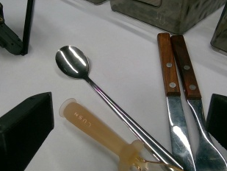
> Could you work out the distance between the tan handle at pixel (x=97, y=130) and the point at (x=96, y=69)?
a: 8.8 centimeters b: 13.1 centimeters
a
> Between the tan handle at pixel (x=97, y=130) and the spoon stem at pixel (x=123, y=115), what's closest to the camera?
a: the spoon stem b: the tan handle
b
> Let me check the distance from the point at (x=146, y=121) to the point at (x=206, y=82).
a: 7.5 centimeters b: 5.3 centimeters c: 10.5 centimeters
a
